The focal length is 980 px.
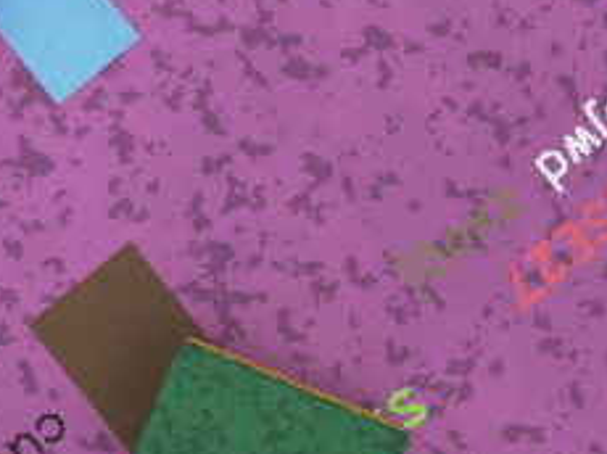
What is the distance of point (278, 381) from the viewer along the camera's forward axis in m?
0.327

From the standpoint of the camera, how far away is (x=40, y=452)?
35.5 cm

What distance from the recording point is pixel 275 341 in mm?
361

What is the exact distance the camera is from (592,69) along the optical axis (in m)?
0.373
